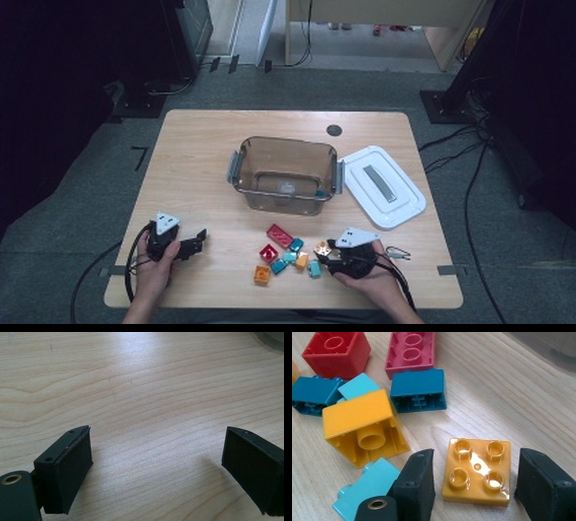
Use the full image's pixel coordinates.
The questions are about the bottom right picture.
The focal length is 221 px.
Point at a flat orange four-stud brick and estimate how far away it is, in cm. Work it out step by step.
Position in the image: (477, 471)
Opposite edges: (446, 470), (509, 473)
Size in the image = sqrt((509 - 446)**2 + (473 - 470)**2) = 63 px
Real size ~ 3.0 cm
Distance = focal length * real size / size in the image = 221 * 3.0 / 63 = 10.5 cm
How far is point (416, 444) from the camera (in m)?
0.128
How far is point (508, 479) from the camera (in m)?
0.101
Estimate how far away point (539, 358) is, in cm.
15.3
